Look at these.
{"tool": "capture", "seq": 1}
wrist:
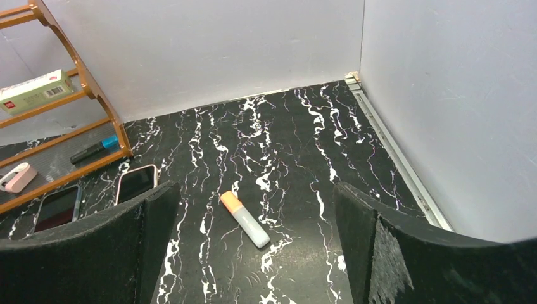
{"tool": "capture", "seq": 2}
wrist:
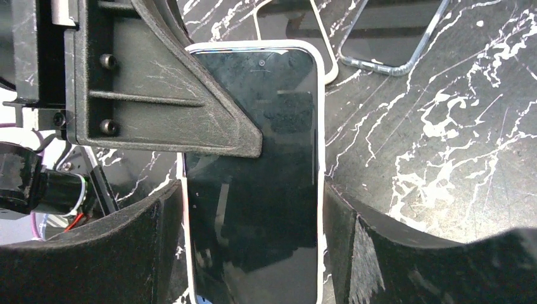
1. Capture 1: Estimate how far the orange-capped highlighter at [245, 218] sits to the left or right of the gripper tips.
left by 28 mm
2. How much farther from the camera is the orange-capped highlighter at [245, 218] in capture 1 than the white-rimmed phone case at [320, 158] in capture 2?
301 mm
